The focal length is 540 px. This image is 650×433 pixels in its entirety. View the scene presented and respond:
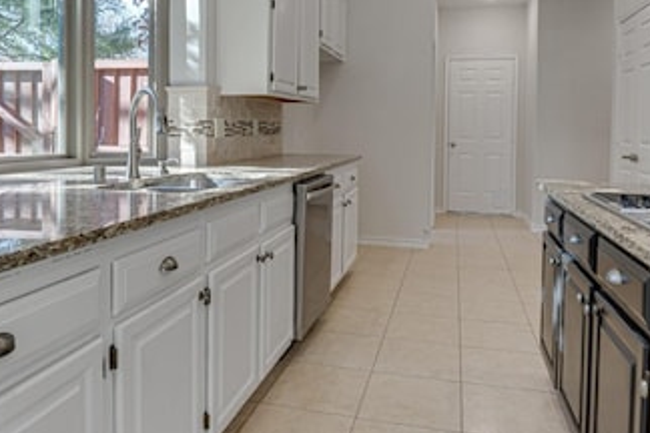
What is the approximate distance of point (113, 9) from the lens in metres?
2.59

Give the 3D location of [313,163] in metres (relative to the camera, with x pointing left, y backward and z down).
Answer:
(0.07, -3.23, -0.34)

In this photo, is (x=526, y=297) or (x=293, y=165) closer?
(x=293, y=165)

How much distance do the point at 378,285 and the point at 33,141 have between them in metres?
2.41

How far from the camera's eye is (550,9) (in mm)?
5515

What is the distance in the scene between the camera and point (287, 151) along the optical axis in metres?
4.45

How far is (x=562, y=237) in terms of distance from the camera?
2.04 m

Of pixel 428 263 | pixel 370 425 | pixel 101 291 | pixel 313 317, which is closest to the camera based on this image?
pixel 101 291

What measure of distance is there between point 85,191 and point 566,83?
5.32m

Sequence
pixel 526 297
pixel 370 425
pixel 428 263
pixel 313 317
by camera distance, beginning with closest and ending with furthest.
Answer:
pixel 370 425, pixel 313 317, pixel 526 297, pixel 428 263

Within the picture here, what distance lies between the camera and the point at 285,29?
3.17m

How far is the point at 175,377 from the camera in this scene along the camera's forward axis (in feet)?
5.10

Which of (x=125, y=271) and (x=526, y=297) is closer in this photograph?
(x=125, y=271)

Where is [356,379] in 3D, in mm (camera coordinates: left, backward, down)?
(-137, -2534, 706)

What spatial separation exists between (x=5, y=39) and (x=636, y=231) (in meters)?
2.36

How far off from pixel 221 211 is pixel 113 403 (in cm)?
68

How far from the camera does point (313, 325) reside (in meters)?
3.12

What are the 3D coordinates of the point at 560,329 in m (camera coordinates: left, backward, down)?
(-0.89, -2.12, 0.41)

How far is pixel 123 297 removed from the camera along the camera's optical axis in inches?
50.9

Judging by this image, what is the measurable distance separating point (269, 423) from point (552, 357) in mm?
1163

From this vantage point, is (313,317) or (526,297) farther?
(526,297)

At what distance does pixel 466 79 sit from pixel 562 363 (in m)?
5.31

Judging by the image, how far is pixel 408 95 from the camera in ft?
15.6
